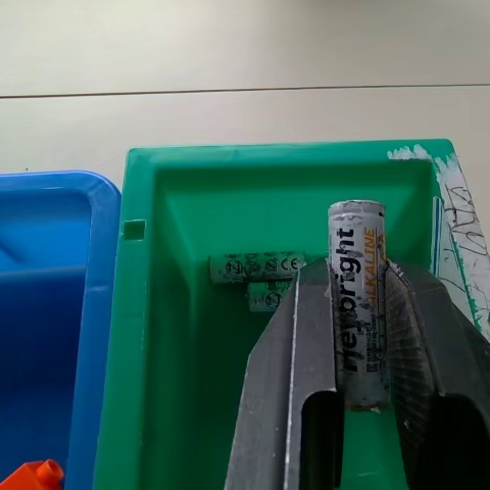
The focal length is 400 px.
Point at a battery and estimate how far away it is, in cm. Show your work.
Position in the image: (358, 306)
Endpoints: (356, 200), (359, 408)
Size in pixels = √((359 - 356)² + (408 - 200)²) = 208 px
True size ≈ 4.5 cm
Distance from the camera = focal length · true size / size in pixels = 400 · 4.5 / 208 = 8.7 cm
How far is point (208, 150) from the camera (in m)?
0.14
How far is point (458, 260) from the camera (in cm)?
12.7
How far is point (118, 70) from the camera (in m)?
0.26
